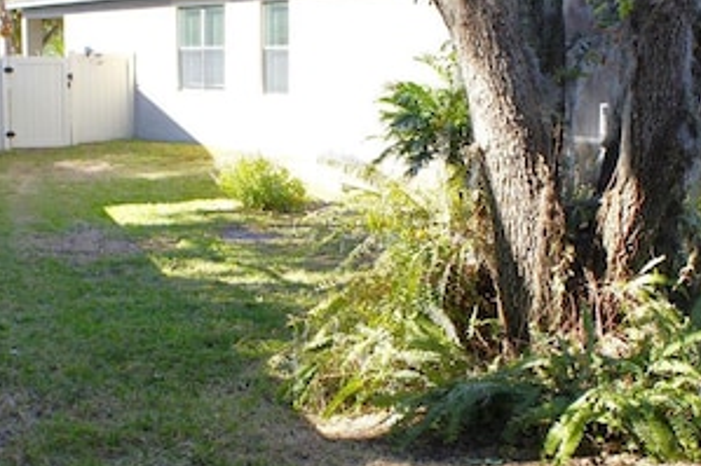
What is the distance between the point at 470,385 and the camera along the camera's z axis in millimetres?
5435

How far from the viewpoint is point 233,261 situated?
10246 mm

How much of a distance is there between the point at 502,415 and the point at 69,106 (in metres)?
16.1

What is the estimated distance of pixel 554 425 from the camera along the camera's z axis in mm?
5191

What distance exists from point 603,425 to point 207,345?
2.75 metres

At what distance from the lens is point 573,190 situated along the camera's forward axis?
6.18 m

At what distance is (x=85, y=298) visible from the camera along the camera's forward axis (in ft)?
27.6

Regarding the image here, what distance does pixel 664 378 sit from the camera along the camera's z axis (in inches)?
208

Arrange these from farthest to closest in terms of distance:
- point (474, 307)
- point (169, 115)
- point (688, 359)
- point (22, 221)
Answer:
1. point (169, 115)
2. point (22, 221)
3. point (474, 307)
4. point (688, 359)

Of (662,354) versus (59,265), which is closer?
(662,354)

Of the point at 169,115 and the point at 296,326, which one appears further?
the point at 169,115

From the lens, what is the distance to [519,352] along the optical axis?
604 cm

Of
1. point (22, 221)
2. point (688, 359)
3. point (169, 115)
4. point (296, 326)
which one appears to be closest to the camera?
point (688, 359)

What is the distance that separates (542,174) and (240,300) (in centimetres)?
321

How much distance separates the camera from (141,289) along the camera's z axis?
8.85m

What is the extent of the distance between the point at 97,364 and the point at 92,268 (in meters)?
3.20

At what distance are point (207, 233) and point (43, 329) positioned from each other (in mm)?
4488

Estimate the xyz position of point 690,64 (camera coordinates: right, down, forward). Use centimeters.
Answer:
(160, -79, 572)

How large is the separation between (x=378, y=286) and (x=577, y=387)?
1579 millimetres

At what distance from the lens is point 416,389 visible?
5794 millimetres

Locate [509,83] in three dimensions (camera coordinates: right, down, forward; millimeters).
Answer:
(770, -725, 5858)

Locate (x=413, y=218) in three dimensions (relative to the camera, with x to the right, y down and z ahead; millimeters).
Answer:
(366, -81, 6987)

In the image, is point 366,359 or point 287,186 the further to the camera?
point 287,186
